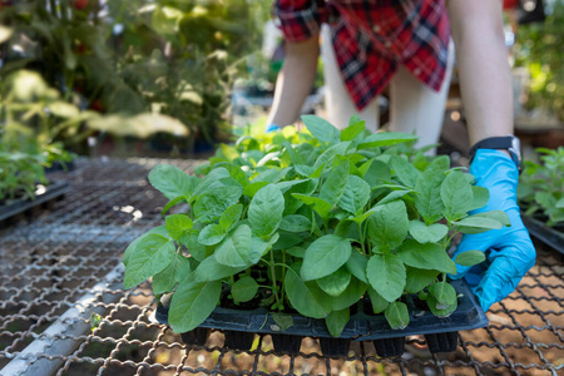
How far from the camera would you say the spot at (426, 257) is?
51.0 centimetres
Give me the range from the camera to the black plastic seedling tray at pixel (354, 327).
52.0 centimetres
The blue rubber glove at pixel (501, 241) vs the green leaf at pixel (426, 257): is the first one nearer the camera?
No
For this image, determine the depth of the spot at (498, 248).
62.5 centimetres
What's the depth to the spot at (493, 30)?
77.4 centimetres
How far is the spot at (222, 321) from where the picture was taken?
53.5 centimetres
